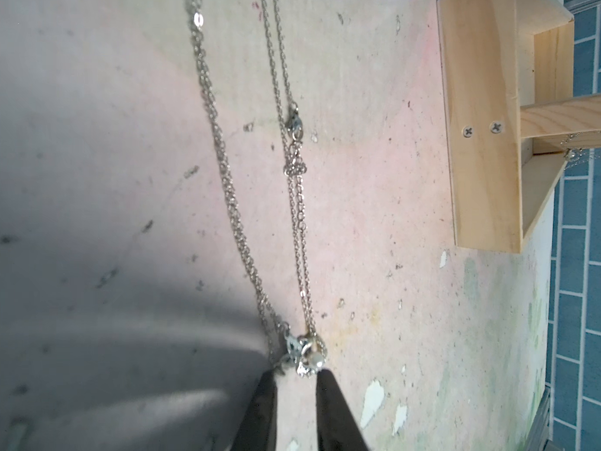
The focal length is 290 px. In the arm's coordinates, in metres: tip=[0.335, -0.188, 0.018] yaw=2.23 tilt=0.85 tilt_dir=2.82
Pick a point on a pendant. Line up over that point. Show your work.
Pendant: pixel (303, 352)
Going straight down, the gripper lands at: (279, 364)
Error right in the image ≈ 0.011 m
Error up in the image ≈ 0.001 m
Image right, in the arm's axes = (cos(yaw), sin(yaw)) = (cos(2.23), sin(2.23)) = (-0.612, 0.790)
Image up, in the arm's axes = (-sin(yaw), cos(yaw)) = (-0.790, -0.612)
Move = error right × image right + error up × image up = 0.011 × (-0.612, 0.790) + 0.001 × (-0.790, -0.612) = (-0.008, 0.008) m
Goal = tip + move = (0.335, -0.188) + (-0.008, 0.008) = (0.327, -0.180) m
Distance to move = √((-0.008)² + 0.008²) = 0.011 m
Already lined up (within 0.02 m)? 0.011 < 0.02, so yes
